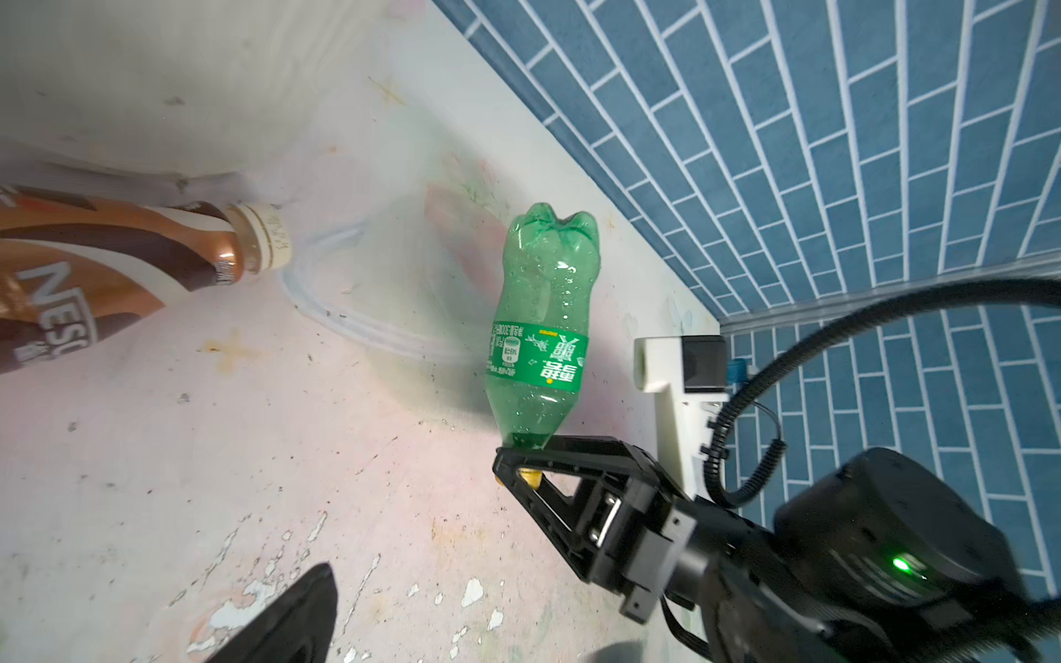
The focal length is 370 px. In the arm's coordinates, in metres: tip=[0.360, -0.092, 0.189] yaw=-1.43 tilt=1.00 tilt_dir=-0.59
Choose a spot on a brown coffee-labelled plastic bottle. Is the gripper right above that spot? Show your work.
Brown coffee-labelled plastic bottle: at (101, 261)
Going straight down, the gripper lands at: (289, 506)
Gap right in the image ≈ -0.087 m
Gap up in the image ≈ 0.094 m
Image right, in the arm's axes = (cos(yaw), sin(yaw)) = (cos(-1.43), sin(-1.43)) = (0.140, -0.990)
Image up, in the arm's axes = (-sin(yaw), cos(yaw)) = (0.990, 0.140)
Move = gap right * image right + gap up * image up = -0.087 * (0.140, -0.990) + 0.094 * (0.990, 0.140) = (0.081, 0.099) m
Target = tip + move = (0.360, -0.092) + (0.081, 0.099) = (0.441, 0.007) m
Length of the move = sqrt(0.081^2 + 0.099^2) = 0.128 m
Lined up (within 0.02 m)? 0.128 >= 0.02, so no
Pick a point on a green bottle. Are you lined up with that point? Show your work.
Green bottle: at (539, 337)
Going straight down, the gripper lands at: (289, 506)
Gap right in the image ≈ 0.079 m
Gap up in the image ≈ 0.085 m
Image right, in the arm's axes = (cos(yaw), sin(yaw)) = (cos(-1.43), sin(-1.43)) = (0.140, -0.990)
Image up, in the arm's axes = (-sin(yaw), cos(yaw)) = (0.990, 0.140)
Move = gap right * image right + gap up * image up = 0.079 * (0.140, -0.990) + 0.085 * (0.990, 0.140) = (0.095, -0.066) m
Target = tip + move = (0.360, -0.092) + (0.095, -0.066) = (0.455, -0.158) m
Length of the move = sqrt(0.095^2 + (-0.066)^2) = 0.116 m
Lined up (within 0.02 m)? 0.116 >= 0.02, so no
